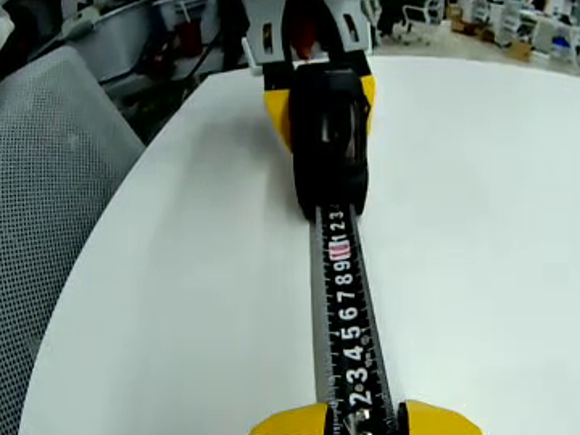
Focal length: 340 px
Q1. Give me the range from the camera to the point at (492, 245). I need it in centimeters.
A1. 17.9

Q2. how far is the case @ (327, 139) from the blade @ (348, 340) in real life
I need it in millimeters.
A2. 109

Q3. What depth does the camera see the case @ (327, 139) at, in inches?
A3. 7.3

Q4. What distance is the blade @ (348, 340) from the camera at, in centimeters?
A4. 13.2

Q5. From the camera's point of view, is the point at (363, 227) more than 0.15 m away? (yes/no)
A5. yes

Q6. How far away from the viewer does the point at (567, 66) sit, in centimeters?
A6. 253.3

